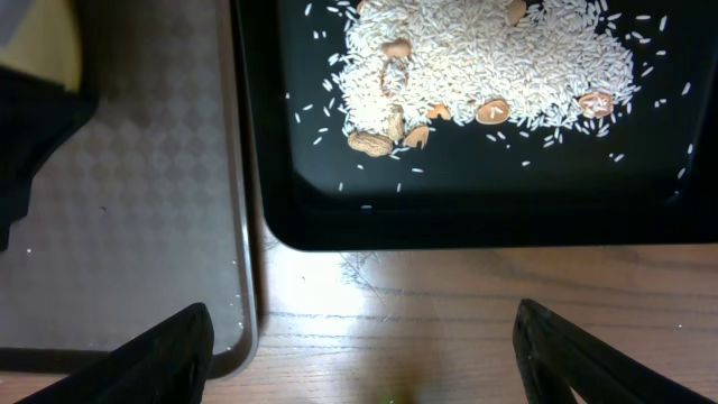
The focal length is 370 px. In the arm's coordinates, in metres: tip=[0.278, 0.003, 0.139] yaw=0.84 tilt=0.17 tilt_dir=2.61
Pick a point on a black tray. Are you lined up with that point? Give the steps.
Black tray: pixel (577, 200)
Where the gripper would land: (364, 193)
Gap right in the picture: about 0.137 m
Gap up in the picture: about -0.002 m
Picture right, in the arm's axes = (cos(yaw), sin(yaw)) = (cos(0.84), sin(0.84)) = (0.667, 0.745)
Picture up, in the arm's axes = (-sin(yaw), cos(yaw)) = (-0.745, 0.667)
Move = gap right * picture right + gap up * picture up = 0.137 * (0.667, 0.745) + (-0.002) * (-0.745, 0.667) = (0.093, 0.101) m
Target = tip + move = (0.278, 0.003) + (0.093, 0.101) = (0.371, 0.104) m
Length of the move = sqrt(0.093^2 + 0.101^2) = 0.137 m
Lined up (within 0.02 m)? 0.137 >= 0.02, so no
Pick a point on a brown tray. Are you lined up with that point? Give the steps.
Brown tray: pixel (130, 245)
Where the gripper would land: (364, 193)
Gap right in the picture: about -0.167 m
Gap up in the picture: about -0.041 m
Picture right, in the arm's axes = (cos(yaw), sin(yaw)) = (cos(0.84), sin(0.84)) = (0.667, 0.745)
Picture up, in the arm's axes = (-sin(yaw), cos(yaw)) = (-0.745, 0.667)
Move = gap right * picture right + gap up * picture up = -0.167 * (0.667, 0.745) + (-0.041) * (-0.745, 0.667) = (-0.081, -0.152) m
Target = tip + move = (0.278, 0.003) + (-0.081, -0.152) = (0.197, -0.149) m
Length of the move = sqrt((-0.081)^2 + (-0.152)^2) = 0.172 m
Lined up (within 0.02 m)? 0.172 >= 0.02, so no
